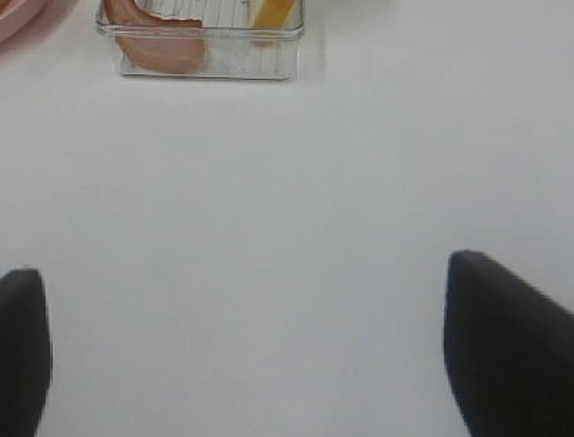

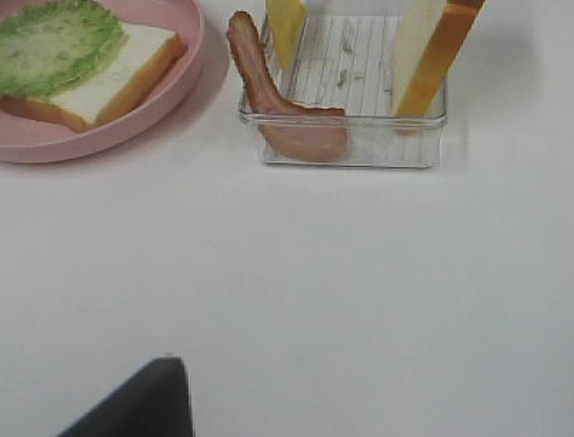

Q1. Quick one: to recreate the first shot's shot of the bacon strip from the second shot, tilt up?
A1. No

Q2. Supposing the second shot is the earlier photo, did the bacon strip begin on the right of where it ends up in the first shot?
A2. Yes

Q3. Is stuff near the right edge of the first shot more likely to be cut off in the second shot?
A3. Yes

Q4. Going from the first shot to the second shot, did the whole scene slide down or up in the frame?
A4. Down

